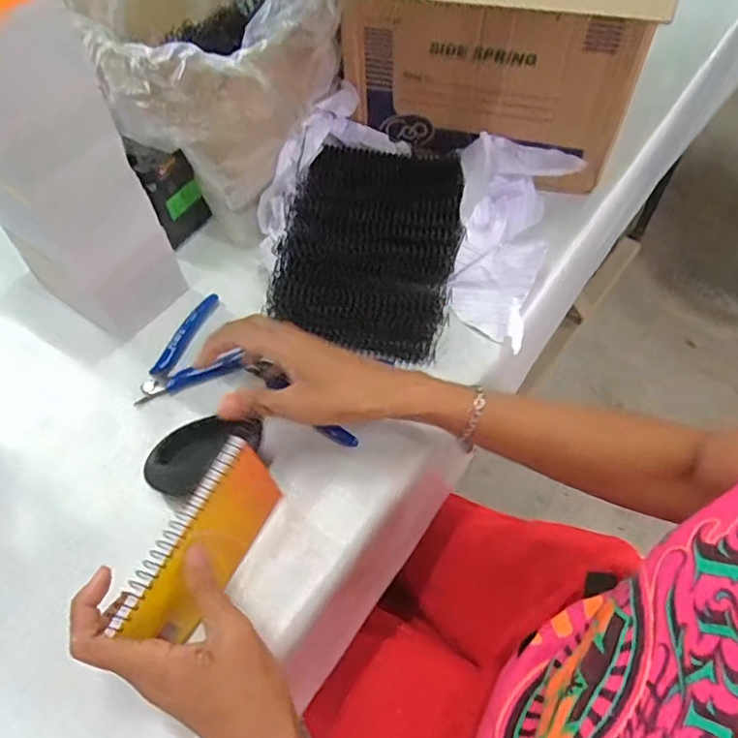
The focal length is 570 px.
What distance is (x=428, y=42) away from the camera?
520mm

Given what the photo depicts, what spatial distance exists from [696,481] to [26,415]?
0.505m

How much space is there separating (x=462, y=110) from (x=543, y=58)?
0.091 meters

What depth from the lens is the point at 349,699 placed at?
1.689 feet

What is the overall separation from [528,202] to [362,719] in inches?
19.88

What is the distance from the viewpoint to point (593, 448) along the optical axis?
377mm

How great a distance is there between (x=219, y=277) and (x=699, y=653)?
0.472 m

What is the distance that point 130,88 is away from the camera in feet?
1.552

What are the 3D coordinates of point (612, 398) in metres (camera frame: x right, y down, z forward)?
(0.587, 0.071, 1.364)

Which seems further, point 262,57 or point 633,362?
point 633,362

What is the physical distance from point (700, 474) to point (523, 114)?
0.375 m

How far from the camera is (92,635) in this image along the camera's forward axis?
0.987 feet

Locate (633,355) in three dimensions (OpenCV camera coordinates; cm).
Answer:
(64.5, -3.2, 137.8)

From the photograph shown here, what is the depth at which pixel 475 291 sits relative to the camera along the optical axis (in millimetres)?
529

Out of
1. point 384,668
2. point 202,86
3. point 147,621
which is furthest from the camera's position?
point 384,668

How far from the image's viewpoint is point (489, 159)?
54.8cm

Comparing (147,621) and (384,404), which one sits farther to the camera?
(384,404)

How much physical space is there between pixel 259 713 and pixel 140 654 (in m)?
0.072

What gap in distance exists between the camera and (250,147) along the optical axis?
0.499m

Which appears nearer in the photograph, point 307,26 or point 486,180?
point 307,26

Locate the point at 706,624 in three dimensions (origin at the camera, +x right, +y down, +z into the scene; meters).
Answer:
(0.142, 0.108, 0.239)

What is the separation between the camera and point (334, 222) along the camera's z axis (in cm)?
52.8

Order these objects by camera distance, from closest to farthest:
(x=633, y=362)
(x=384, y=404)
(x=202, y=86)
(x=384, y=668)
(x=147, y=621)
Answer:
(x=147, y=621) < (x=384, y=404) < (x=202, y=86) < (x=384, y=668) < (x=633, y=362)
